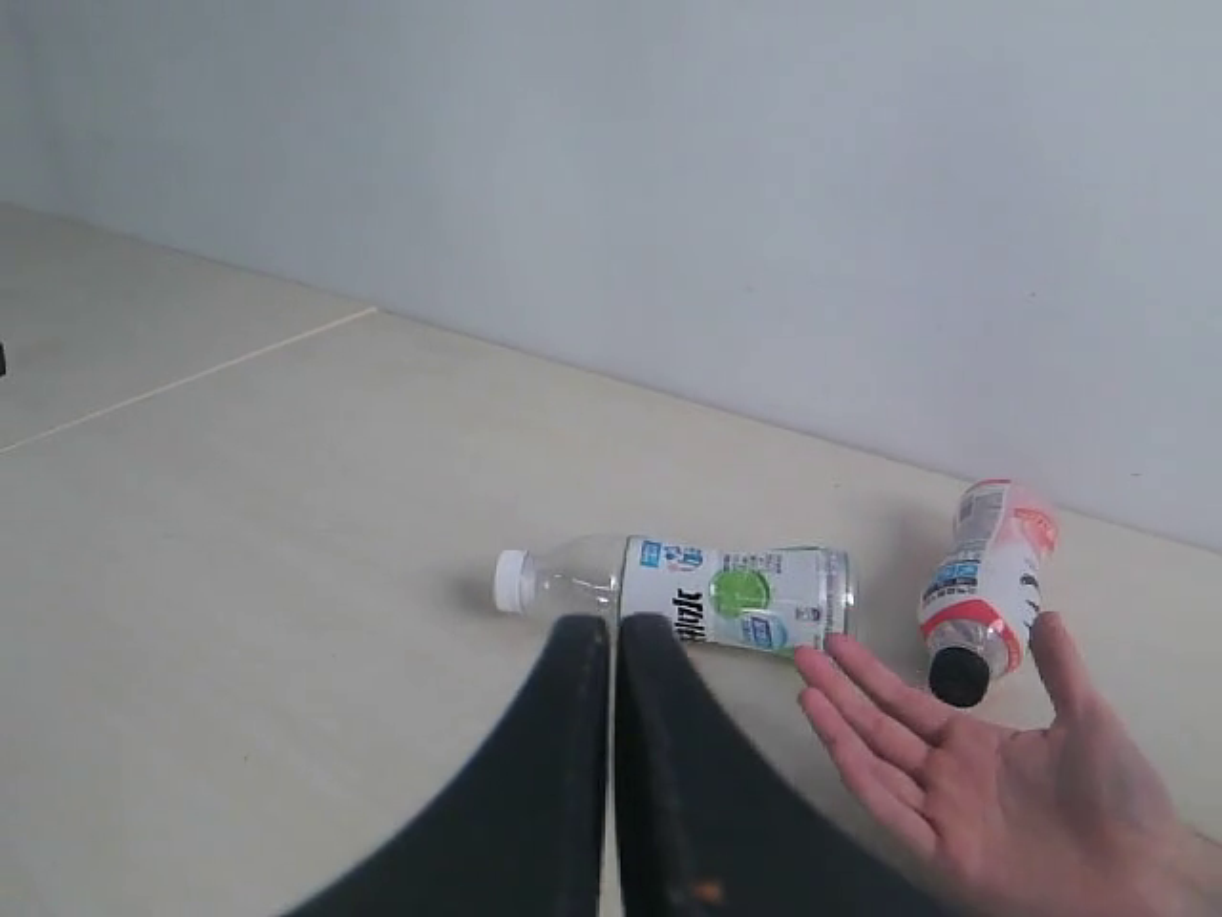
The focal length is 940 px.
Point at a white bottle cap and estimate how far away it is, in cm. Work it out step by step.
Position in the image: (510, 564)
Endpoints: (508, 612), (511, 551)
Size in the image = √((511 - 508)² + (612 - 551)²) = 61 px
Actual size ≈ 3.9 cm
Depth = focal length × actual size / size in the image = 940 × 3.9 / 61 = 60.1 cm
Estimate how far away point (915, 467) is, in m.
0.808
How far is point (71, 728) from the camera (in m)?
0.565
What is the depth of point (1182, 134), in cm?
58.9
